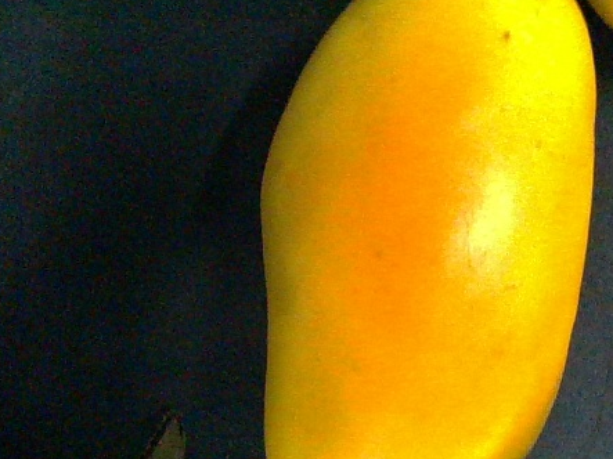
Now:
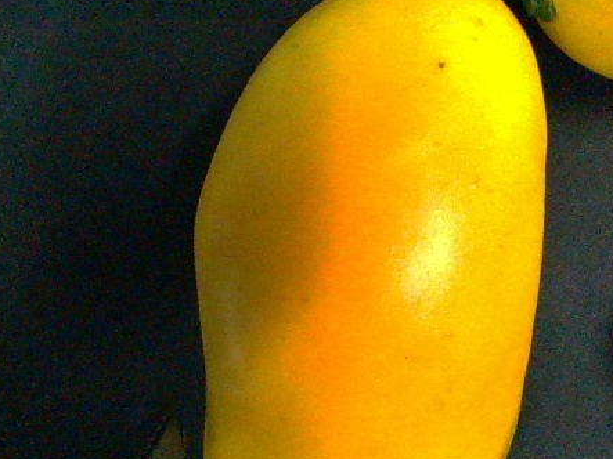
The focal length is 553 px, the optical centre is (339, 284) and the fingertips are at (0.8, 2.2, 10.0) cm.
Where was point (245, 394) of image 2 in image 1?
[313, 343]
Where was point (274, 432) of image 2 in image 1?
[341, 377]
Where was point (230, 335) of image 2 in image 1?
[298, 288]
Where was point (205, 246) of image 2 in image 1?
[275, 210]
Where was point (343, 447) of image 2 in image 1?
[412, 391]
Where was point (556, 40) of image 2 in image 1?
[605, 15]
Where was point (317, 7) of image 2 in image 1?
out of view
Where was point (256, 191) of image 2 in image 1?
[330, 156]
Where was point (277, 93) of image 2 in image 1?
[344, 62]
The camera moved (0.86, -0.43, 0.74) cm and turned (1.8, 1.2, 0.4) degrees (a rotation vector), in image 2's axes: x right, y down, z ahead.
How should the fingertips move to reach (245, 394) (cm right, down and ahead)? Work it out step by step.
Same point in image 1: (313, 343)
Lens distortion: small
Corrected for the turn = (313, 343) rotated by (-1.8, -1.2, -0.4) degrees = (302, 361)
Shift in x = 302 - 245 = 57 px
Pixels from centre = 302 - 339 = -37 px
Depth = (focal length * move right - pixels from centre * move ahead) / shift = (553 * 0.86 - (-37) * 0.74) / 57 = (475.58 - (-27.38)) / 57 = 502.96 / 57 = 8.8 cm
Right of the camera = (x - centre x) * depth / focal length = (245 - 339) * 8.8 / 553 = -1.5 cm
Down from the camera = (y - centre y) * depth / focal length = (394 - 284) * 8.8 / 553 = 1.8 cm
From the fingertips = (right, down, depth) - fingertips = (-1.5, 1.8, 8.8) - (0.8, 2.2, 10.0) = (-2.3, -0.4, -1.2) cm
Between the fingers? maybe
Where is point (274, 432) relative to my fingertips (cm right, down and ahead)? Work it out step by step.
Same point in image 1: (341, 377)
Lens distortion: small
Corrected for the turn = (341, 377) rotated by (-1.8, -1.2, -0.4) degrees = (330, 395)
Shift in x = 330 - 274 = 56 px
Pixels from centre = 330 - 339 = -9 px
Depth = (focal length * move right - pixels from centre * move ahead) / shift = (553 * 0.86 - (-9) * 0.74) / 56 = (475.58 - (-6.66)) / 56 = 482.24 / 56 = 8.6 cm
Right of the camera = (x - centre x) * depth / focal length = (274 - 339) * 8.6 / 553 = -1.0 cm
Down from the camera = (y - centre y) * depth / focal length = (432 - 284) * 8.6 / 553 = 2.3 cm
From the fingertips = (right, down, depth) - fingertips = (-1.0, 2.3, 8.6) - (0.8, 2.2, 10.0) = (-1.8, 0.1, -1.4) cm
Between the fingers? yes
